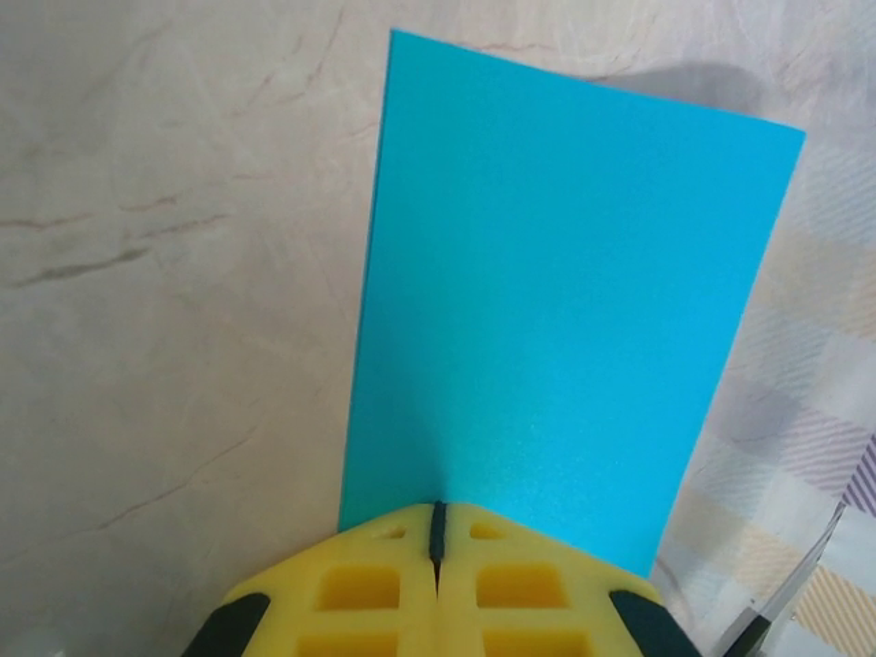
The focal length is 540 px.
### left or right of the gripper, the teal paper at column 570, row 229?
right

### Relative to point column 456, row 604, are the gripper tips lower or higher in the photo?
higher

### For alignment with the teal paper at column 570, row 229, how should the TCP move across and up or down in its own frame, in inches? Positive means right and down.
[0.8, -2.0]

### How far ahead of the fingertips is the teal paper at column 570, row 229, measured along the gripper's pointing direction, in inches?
0.3

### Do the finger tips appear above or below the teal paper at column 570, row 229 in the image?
below

